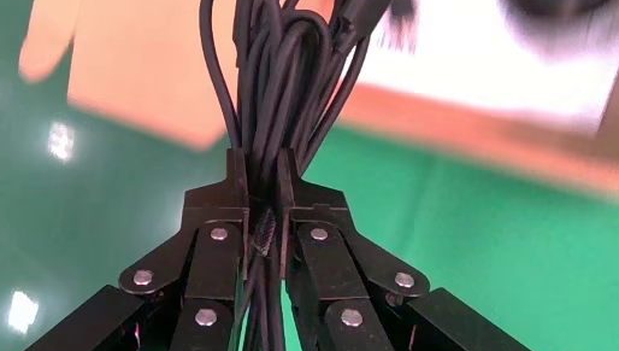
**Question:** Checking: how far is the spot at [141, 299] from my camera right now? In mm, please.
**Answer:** 95

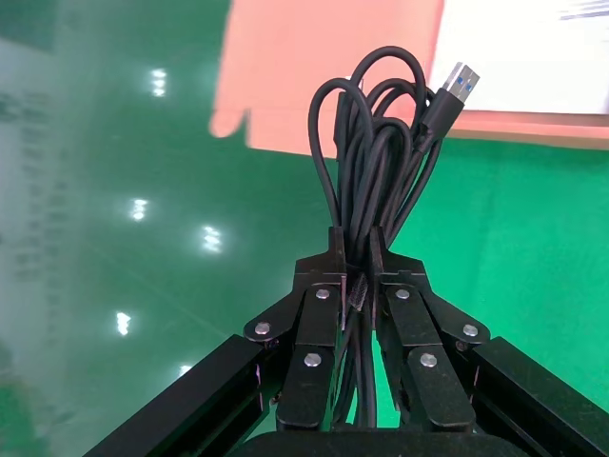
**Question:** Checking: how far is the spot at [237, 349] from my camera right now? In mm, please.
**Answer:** 98

